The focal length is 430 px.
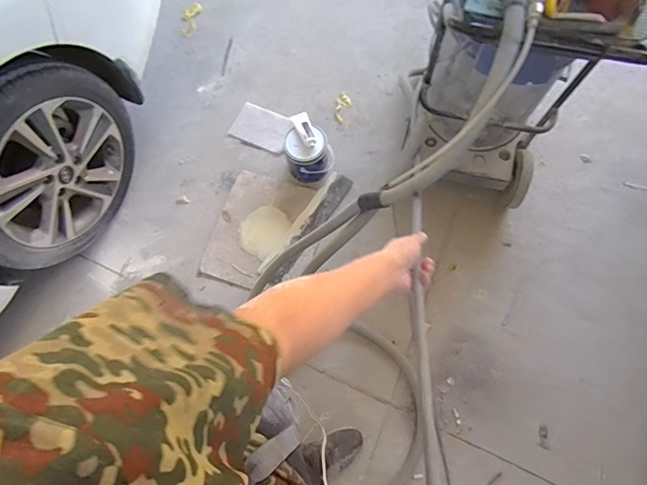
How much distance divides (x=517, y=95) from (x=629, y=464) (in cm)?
109.4

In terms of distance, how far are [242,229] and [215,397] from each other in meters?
1.234

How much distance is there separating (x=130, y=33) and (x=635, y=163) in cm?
170.0

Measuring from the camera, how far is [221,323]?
0.339 metres

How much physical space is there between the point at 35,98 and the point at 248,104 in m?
0.716

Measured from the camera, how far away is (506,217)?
141.2 cm

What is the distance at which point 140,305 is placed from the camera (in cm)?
28.4

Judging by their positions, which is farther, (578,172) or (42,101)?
(578,172)

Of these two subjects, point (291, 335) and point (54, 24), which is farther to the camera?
point (54, 24)

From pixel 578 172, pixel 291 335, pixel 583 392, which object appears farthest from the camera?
pixel 578 172

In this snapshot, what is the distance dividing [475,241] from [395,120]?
0.518 meters

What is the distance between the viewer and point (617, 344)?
1.302 metres

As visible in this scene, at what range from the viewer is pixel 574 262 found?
1363 mm

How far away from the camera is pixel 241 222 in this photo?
1473 millimetres

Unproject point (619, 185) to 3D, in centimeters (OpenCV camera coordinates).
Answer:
(100.6, -19.5, 145.1)

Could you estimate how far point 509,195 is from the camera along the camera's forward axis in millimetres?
1383

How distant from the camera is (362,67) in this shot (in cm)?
163.4

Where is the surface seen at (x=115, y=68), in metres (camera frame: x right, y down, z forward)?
(-0.613, -0.511, 1.256)

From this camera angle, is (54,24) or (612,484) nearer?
(54,24)

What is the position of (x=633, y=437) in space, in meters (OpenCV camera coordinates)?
(0.897, 0.565, 1.235)

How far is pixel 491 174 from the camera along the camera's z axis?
1376 mm

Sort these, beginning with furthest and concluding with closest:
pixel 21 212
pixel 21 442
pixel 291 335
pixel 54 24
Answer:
pixel 21 212 → pixel 54 24 → pixel 291 335 → pixel 21 442

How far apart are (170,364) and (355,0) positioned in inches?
72.93
